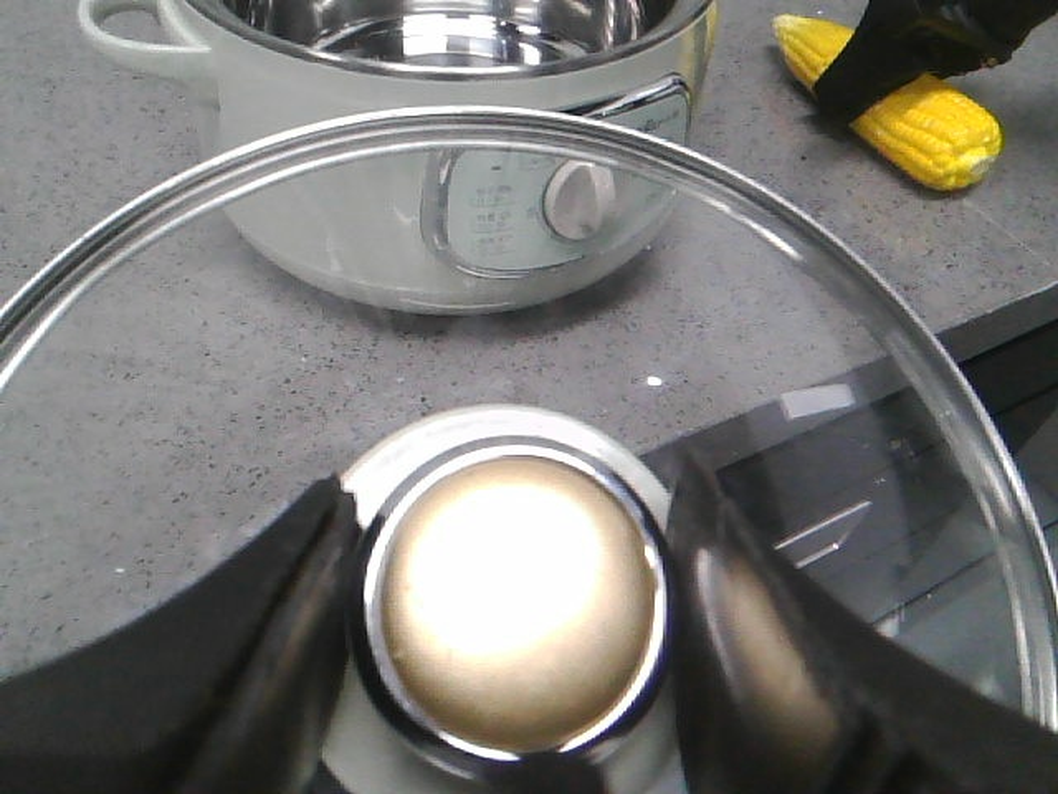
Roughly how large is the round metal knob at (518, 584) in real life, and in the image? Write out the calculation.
True size ≈ 3.7 cm
Edges: (518, 455), (518, 753)
Size in the image = 753 - 455 = 298 px
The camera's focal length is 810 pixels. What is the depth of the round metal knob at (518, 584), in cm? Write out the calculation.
Depth = focal length * true size / size in the image = 810 * 3.7 / 298 = 10.1 cm
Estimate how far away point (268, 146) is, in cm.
16.9
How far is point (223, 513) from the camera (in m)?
0.315
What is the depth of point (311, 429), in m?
0.344
